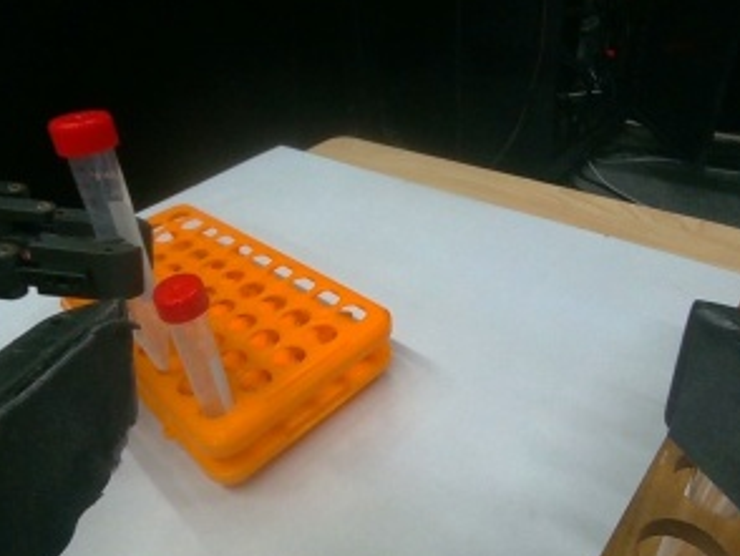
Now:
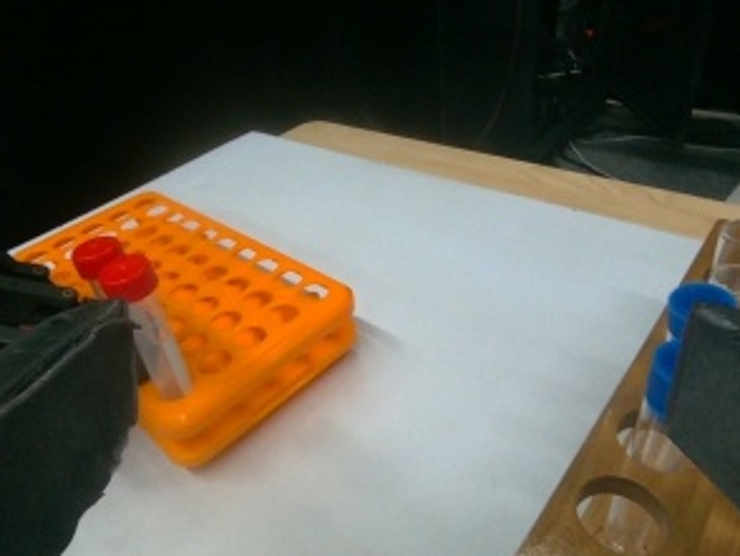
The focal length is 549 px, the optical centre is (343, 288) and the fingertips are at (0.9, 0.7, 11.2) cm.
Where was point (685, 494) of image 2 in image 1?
out of view
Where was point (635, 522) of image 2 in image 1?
out of view
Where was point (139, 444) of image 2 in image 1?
[174, 458]
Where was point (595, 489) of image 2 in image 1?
[653, 531]
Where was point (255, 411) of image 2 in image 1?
[292, 430]
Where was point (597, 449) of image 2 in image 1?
[655, 489]
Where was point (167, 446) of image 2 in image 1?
[204, 463]
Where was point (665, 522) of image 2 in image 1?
out of view
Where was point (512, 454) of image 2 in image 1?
[549, 483]
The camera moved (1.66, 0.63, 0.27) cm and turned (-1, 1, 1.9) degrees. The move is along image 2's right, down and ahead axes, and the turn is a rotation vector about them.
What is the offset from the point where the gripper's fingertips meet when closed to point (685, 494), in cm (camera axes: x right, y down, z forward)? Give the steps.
Match in image 1: out of view, so can't triangulate
Depth by eye ~ 14.6 cm
Right of the camera = (x - centre x) * depth / focal length = (685 - 343) * 14.6 / 549 = 9.1 cm
Down from the camera = (y - centre y) * depth / focal length = (494 - 288) * 14.6 / 549 = 5.5 cm
From the fingertips = (right, down, depth) - fingertips = (9.1, 5.5, 14.6) - (0.9, 0.7, 11.2) = (8.2, 4.8, 3.4) cm
Would closing now pinch that exact spot? no
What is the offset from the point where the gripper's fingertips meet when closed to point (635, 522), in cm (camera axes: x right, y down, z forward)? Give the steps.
Match in image 1: out of view, so can't triangulate
Depth by eye ~ 15.6 cm
Right of the camera = (x - centre x) * depth / focal length = (635 - 343) * 15.6 / 549 = 8.3 cm
Down from the camera = (y - centre y) * depth / focal length = (522 - 288) * 15.6 / 549 = 6.6 cm
From the fingertips = (right, down, depth) - fingertips = (8.3, 6.6, 15.6) - (0.9, 0.7, 11.2) = (7.4, 5.9, 4.4) cm
Would closing now pinch that exact spot? no
